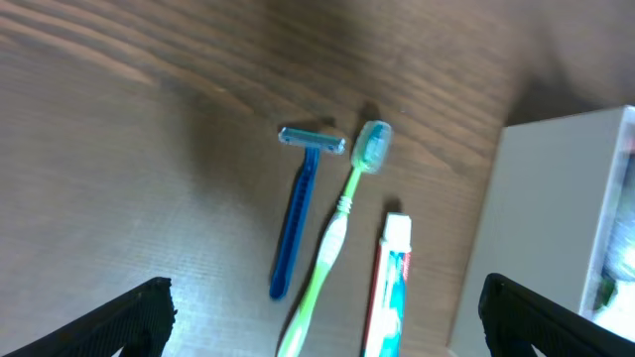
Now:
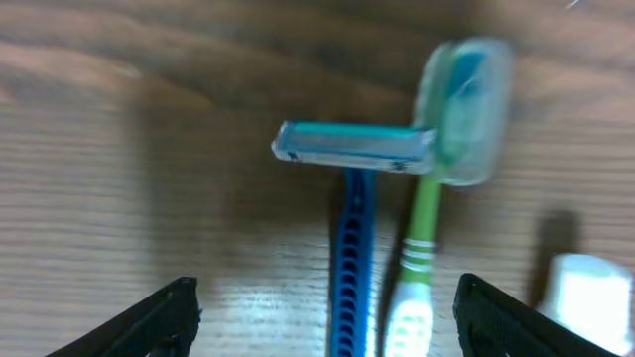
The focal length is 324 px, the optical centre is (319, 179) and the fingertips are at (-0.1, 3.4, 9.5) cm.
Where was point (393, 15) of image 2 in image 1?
[337, 97]
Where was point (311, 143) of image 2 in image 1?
[296, 136]
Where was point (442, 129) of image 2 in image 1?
[365, 150]
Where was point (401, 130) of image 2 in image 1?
[334, 137]
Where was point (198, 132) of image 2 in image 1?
[244, 123]
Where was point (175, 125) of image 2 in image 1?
[234, 117]
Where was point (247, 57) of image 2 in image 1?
[273, 97]
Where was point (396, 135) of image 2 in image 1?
[332, 138]
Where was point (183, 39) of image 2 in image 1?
[248, 82]
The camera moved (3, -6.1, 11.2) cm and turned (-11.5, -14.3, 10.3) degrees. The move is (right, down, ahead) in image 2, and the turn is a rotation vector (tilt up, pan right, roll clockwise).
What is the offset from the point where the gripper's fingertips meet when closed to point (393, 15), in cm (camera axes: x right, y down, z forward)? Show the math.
Same point in image 1: (337, 97)
Lens distortion: small
With the camera's turn undone = (337, 97) rotated by (11.5, 14.3, -10.3) degrees = (402, 8)
Disparity in x = 402 - 393 = 9 px, too small to triangulate
Estimated depth ≈ 9.3 cm
Right of the camera = (x - centre x) * depth / focal length = (393 - 319) * 9.3 / 324 = 2.1 cm
Down from the camera = (y - centre y) * depth / focal length = (15 - 179) * 9.3 / 324 = -4.7 cm
Offset = (right, down, depth) - fingertips = (2.1, -4.7, 9.3) - (-0.1, 3.4, 9.5) = (2.2, -8.1, -0.2) cm
Would closing now pinch that exact spot? no
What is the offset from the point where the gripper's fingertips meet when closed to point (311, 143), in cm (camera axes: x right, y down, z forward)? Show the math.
Same point in image 1: (296, 136)
Lens distortion: small
With the camera's turn undone = (296, 136) rotated by (11.5, 14.3, -10.3) degrees = (364, 64)
Disparity in y = 64 - 143 = -79 px
Pixels from centre = 64 - 179 = -115 px
Depth = (focal length * move down - pixels from centre * move ahead) / disparity = (324 * (-6.1) - (-115) * 11.2) / (-79) = (-1976.4 - (-1288)) / (-79) = -688.4 / (-79) = 8.7 cm
Right of the camera = (x - centre x) * depth / focal length = (311 - 319) * 8.7 / 324 = -0.2 cm
Down from the camera = (y - centre y) * depth / focal length = (143 - 179) * 8.7 / 324 = -1.0 cm
Offset = (right, down, depth) - fingertips = (-0.2, -1.0, 8.7) - (-0.1, 3.4, 9.5) = (-0.1, -4.4, -0.8) cm
Would closing now pinch that exact spot? no
